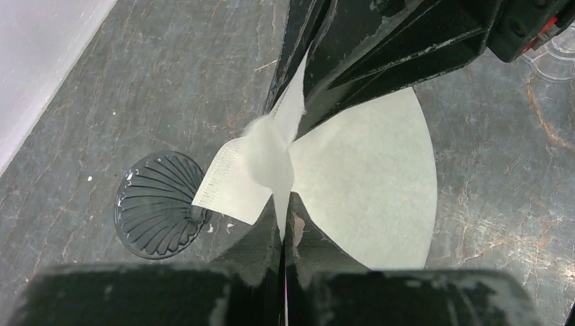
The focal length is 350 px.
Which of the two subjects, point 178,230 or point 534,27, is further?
point 178,230

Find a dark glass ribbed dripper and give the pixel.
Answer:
(159, 215)

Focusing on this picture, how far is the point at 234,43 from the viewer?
47.6 centimetres

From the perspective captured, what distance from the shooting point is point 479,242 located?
13.51 inches

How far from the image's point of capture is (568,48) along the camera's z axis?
360 mm

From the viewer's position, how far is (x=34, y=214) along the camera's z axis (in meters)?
0.49

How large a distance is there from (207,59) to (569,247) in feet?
1.52

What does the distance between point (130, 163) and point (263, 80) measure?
212 millimetres

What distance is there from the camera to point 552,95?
1.172ft

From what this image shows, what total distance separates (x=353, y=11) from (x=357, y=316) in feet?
0.24

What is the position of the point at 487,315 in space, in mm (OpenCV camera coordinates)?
(18, 14, 31)

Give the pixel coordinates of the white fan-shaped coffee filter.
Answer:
(369,181)

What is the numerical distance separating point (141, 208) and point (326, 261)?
343mm

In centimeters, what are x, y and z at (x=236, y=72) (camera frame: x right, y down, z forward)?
(-6.9, -12.2, 46.4)

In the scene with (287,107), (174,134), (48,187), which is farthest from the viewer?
(48,187)

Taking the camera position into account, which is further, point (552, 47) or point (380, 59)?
point (552, 47)

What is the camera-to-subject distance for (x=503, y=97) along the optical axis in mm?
369

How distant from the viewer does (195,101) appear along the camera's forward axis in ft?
1.54

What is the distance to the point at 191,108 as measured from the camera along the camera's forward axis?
0.47 m
